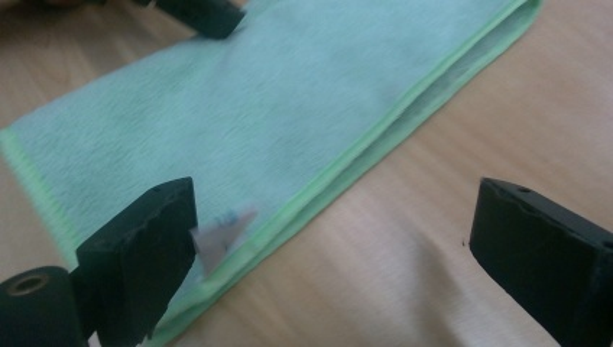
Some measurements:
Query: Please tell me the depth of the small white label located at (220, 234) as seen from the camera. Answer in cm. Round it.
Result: roughly 10 cm
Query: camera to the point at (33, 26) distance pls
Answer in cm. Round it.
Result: roughly 20 cm
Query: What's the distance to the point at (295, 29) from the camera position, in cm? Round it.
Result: roughly 17 cm
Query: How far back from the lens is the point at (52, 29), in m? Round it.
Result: roughly 0.20 m
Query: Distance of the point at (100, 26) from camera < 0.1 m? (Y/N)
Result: N
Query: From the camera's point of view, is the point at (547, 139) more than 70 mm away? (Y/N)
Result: Y
